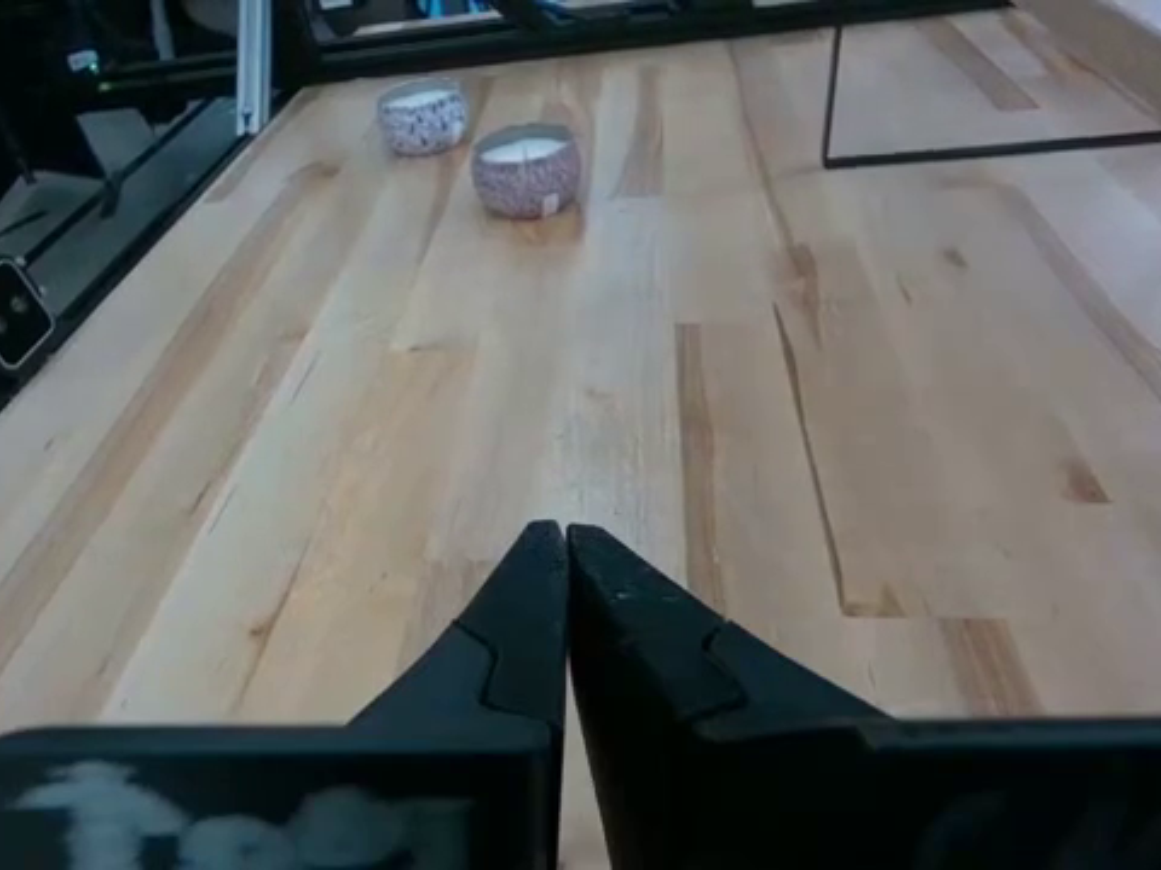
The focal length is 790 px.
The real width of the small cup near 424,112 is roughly 6 cm.
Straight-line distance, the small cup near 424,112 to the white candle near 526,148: 12 cm.
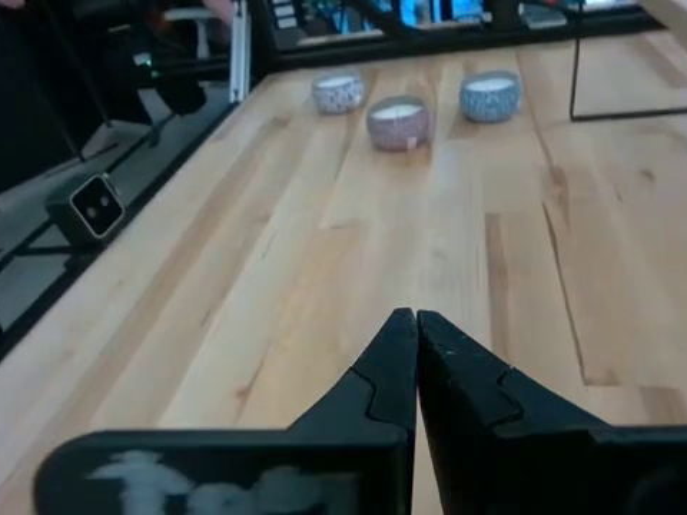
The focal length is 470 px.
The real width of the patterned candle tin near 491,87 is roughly 6 cm.
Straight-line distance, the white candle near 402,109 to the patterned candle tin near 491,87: 9 cm.
